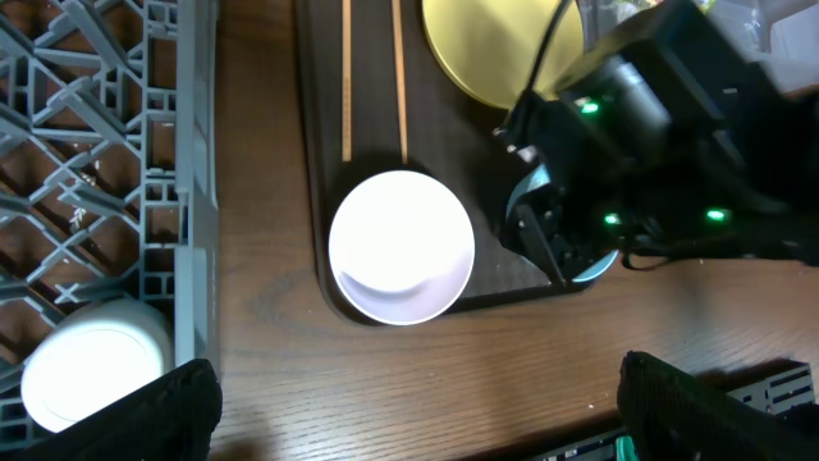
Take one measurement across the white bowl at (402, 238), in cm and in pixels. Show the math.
Actual span ≈ 12.0 cm
Edges: (401, 170), (401, 324)
Apparent span = 324 - 170 = 154 px
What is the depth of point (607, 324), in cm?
44.9
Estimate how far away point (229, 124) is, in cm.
33.2
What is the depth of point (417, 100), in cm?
38.7
